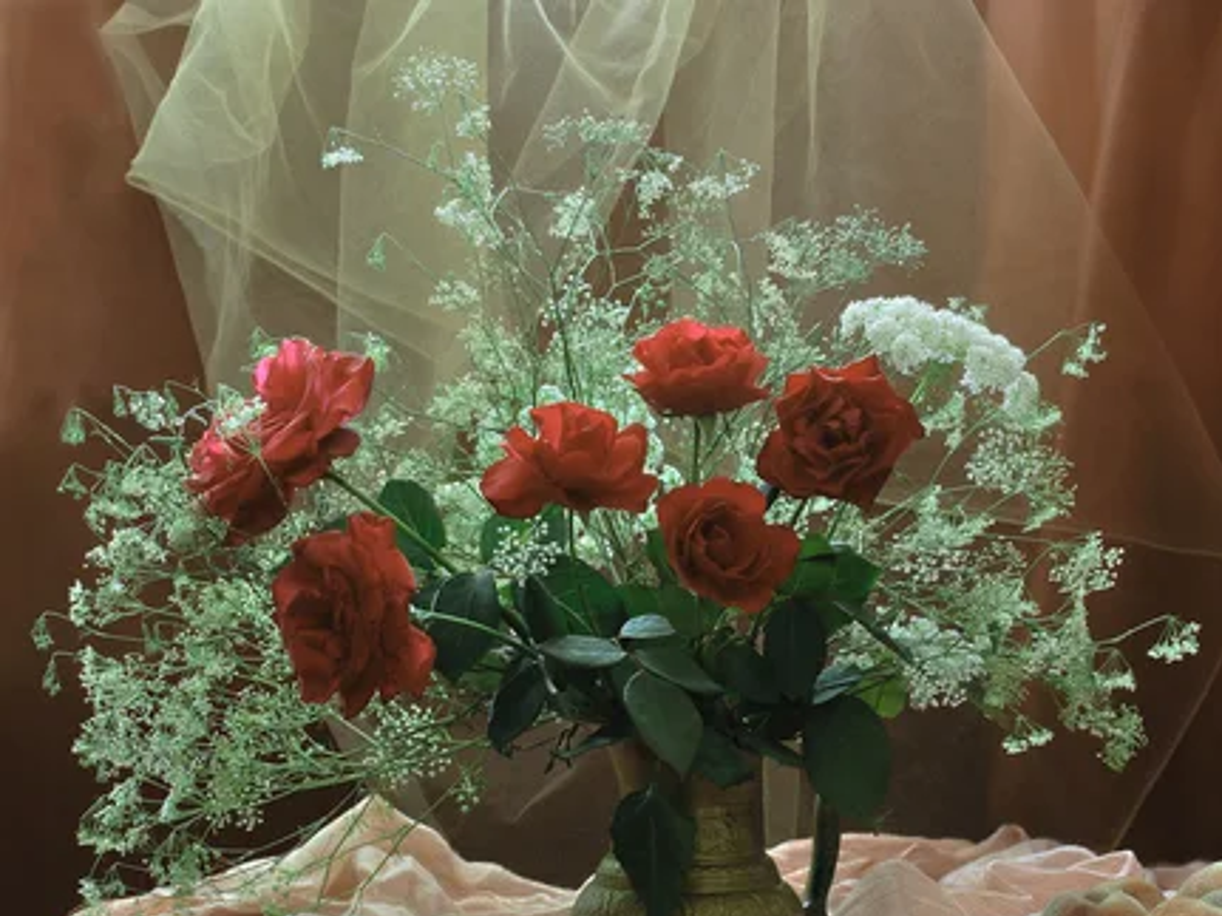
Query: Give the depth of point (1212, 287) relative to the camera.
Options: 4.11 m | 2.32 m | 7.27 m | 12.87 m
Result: 2.32 m
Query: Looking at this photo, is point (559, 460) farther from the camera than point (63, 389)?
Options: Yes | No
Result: No
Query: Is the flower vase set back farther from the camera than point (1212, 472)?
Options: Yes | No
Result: No
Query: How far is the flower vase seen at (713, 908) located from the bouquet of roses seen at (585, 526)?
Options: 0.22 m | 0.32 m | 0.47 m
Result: 0.22 m
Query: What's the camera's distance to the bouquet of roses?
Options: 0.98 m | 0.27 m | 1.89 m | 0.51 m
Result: 1.89 m
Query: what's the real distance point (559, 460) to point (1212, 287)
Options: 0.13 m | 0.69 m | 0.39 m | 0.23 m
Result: 0.69 m
